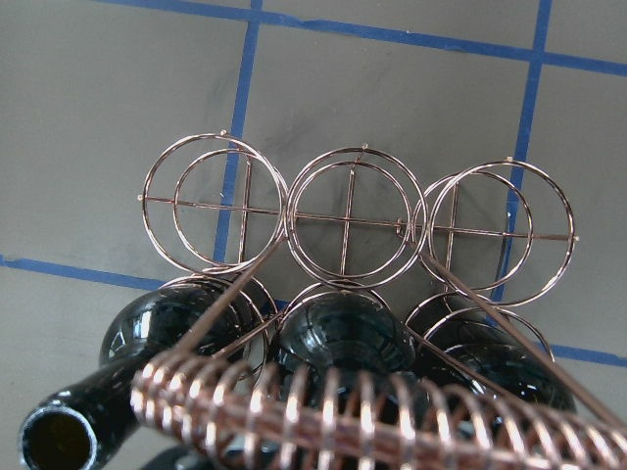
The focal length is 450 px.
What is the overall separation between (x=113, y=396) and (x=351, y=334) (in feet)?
0.284

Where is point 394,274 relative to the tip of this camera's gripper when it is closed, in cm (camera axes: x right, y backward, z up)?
(4.7, -19.2, 2.7)

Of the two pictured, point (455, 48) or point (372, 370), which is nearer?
point (372, 370)

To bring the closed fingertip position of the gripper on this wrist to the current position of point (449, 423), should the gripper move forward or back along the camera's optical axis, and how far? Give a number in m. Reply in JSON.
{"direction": "back", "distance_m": 0.051}

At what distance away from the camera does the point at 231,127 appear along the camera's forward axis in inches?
15.17

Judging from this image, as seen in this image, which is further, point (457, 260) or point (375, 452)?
point (457, 260)

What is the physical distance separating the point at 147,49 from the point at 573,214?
1.266 ft

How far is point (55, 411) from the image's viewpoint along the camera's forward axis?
0.138 meters

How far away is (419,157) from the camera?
380 millimetres

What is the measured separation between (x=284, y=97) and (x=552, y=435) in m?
0.338

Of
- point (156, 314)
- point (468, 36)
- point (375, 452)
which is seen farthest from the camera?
point (468, 36)

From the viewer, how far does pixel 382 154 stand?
0.375m

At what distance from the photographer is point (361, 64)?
0.379 meters

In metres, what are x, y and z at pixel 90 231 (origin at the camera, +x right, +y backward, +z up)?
(-0.199, -0.394, 0.001)

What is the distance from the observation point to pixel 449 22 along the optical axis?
37.5 centimetres

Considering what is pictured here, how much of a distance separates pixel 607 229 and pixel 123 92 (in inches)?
16.75

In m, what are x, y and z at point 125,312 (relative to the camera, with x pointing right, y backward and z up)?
(-0.101, -0.237, -0.042)

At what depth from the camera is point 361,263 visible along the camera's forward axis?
385 millimetres

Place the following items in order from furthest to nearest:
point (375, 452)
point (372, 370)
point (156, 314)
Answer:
point (156, 314), point (372, 370), point (375, 452)

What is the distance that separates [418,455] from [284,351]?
3.36 inches

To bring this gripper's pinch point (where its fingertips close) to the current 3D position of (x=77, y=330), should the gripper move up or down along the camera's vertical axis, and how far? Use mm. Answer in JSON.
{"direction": "down", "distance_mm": 27}

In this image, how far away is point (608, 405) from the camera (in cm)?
38.3

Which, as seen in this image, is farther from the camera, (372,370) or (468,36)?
(468,36)

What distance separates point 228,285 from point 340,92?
191 mm

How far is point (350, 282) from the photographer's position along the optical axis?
0.382 m

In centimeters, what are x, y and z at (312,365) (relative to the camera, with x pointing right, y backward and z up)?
(-0.3, -16.3, -4.8)

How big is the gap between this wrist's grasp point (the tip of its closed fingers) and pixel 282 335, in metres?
0.044
